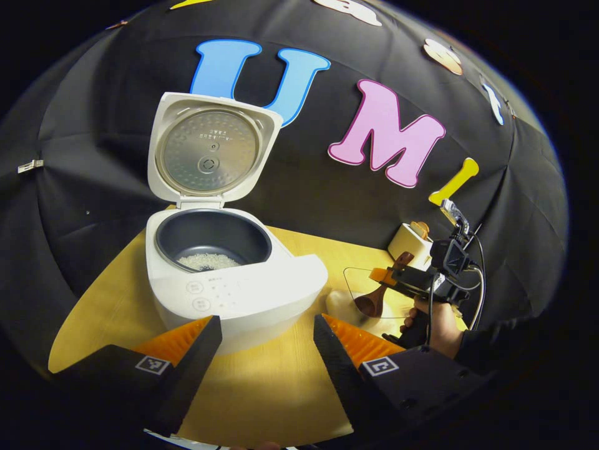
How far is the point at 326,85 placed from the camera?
378 mm

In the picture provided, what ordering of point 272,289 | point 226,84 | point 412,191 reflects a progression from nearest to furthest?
point 272,289
point 226,84
point 412,191

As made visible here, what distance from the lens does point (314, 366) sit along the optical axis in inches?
10.84

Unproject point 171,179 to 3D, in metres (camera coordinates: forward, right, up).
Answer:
(0.309, -0.234, 0.099)

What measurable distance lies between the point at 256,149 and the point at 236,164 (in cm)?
5.4

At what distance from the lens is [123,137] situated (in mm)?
350

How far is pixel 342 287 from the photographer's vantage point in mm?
537

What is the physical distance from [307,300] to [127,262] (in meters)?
0.401

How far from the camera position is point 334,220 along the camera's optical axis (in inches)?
27.58

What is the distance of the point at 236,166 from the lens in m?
0.376

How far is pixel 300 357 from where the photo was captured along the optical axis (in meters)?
0.287

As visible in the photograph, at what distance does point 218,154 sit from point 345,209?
0.464m

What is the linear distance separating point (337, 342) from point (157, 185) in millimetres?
374

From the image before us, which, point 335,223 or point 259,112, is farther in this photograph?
point 335,223

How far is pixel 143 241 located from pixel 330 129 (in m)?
0.594

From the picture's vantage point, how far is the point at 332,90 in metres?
0.389

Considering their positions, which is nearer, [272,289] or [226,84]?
[272,289]

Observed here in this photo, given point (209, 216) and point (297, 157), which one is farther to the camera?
point (297, 157)

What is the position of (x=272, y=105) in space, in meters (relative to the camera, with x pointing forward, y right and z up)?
(0.399, -0.053, 0.327)

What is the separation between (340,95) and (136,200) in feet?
2.351

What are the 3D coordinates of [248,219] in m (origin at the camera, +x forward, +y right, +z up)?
(0.398, -0.105, 0.013)

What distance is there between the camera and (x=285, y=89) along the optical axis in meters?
0.374

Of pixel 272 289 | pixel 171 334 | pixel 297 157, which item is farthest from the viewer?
pixel 297 157
